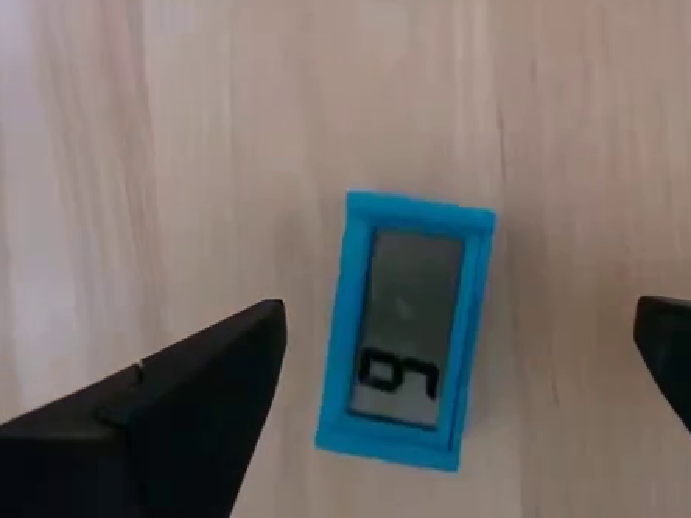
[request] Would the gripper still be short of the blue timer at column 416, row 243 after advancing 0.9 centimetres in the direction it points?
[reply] yep
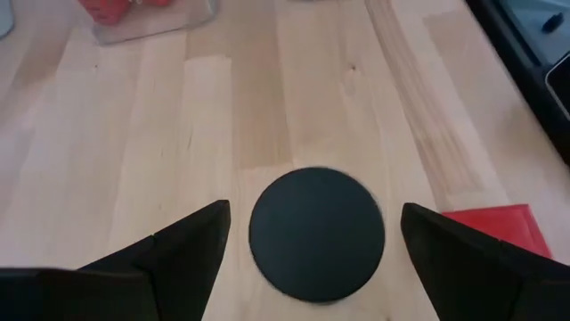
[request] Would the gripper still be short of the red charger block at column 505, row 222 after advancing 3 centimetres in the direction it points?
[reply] yep
